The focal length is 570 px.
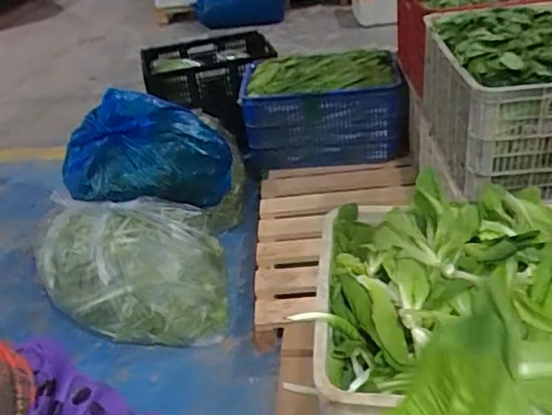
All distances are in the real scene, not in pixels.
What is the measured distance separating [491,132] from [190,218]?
3.033 ft

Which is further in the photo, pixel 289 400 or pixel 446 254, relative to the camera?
pixel 289 400

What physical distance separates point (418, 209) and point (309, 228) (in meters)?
0.883

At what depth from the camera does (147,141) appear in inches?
67.33

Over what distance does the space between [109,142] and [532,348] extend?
4.367ft

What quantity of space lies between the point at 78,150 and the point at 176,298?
546 millimetres

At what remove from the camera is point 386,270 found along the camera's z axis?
825 mm

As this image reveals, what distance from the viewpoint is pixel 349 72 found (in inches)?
76.76

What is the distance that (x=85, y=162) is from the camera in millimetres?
1702

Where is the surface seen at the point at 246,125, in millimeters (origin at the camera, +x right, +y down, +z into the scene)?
(-107, -294, 2046)

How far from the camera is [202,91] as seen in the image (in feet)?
7.113

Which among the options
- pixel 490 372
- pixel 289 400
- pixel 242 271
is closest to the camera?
pixel 490 372

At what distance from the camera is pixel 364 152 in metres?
2.024

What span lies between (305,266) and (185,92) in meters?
0.912

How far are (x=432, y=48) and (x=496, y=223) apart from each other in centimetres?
80.4

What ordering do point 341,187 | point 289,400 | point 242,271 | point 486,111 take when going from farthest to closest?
point 341,187, point 242,271, point 486,111, point 289,400

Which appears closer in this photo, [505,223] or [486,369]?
[486,369]

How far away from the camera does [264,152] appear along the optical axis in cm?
207.2

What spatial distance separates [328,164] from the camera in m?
2.055

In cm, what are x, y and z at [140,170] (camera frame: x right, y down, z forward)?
(-40.3, -11.1, 169.8)

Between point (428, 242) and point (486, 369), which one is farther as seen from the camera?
point (428, 242)

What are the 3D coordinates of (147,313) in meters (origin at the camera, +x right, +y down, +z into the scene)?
(-0.357, 0.293, 1.580)

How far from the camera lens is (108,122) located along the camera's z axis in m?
1.697
